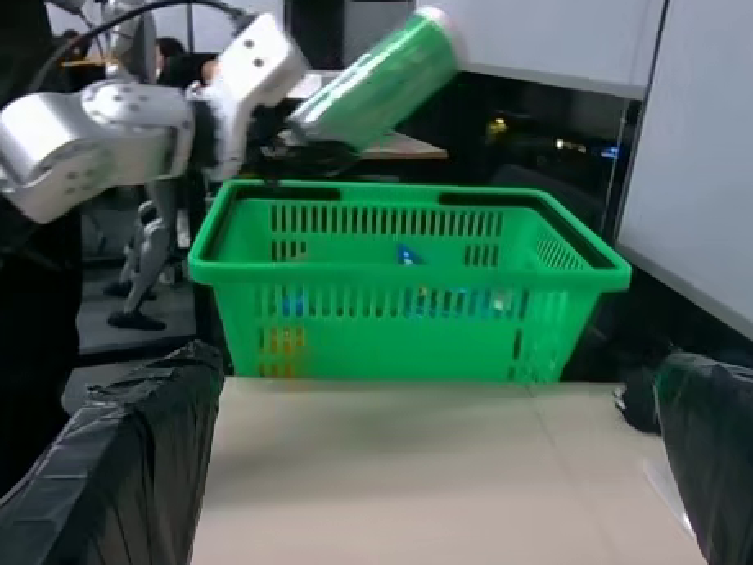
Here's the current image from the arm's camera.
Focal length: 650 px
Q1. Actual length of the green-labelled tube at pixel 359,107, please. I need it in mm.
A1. 116 millimetres

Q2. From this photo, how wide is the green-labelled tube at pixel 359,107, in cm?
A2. 4.9 centimetres

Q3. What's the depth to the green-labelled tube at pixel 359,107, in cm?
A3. 43.3 centimetres

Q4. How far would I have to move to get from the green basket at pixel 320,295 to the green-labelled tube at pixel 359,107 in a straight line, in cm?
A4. 20.6 centimetres

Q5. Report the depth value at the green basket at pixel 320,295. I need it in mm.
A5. 596 millimetres

